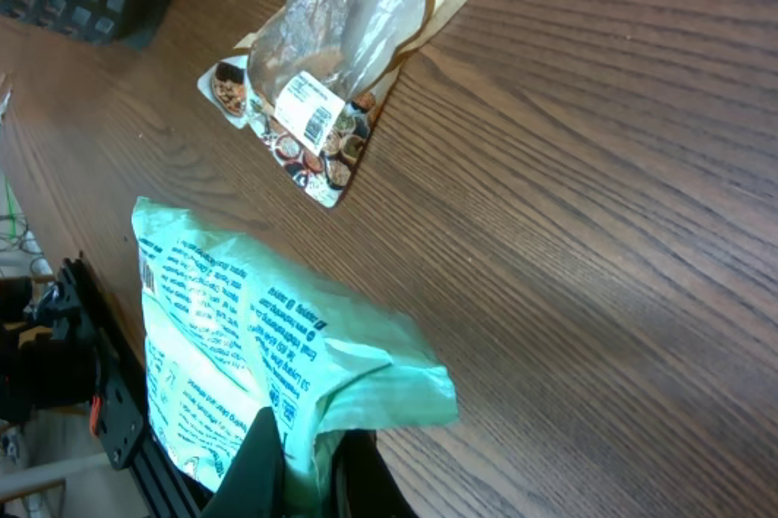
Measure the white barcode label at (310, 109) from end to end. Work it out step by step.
True size ≈ 3.7 cm
Edges: (292, 133), (327, 88)
Size in pixels = √((327 − 292)² + (133 − 88)²) = 57 px
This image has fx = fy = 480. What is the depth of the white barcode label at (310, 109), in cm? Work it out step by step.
Depth = focal length × true size / size in pixels = 480 × 3.7 / 57 = 31.2 cm
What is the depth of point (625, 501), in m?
0.21
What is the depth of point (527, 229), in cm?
24.7
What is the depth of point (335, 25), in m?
0.31
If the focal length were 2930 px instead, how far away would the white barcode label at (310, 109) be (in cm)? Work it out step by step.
Depth = focal length × true size / size in pixels = 2930 × 3.7 / 57 = 190.2 cm
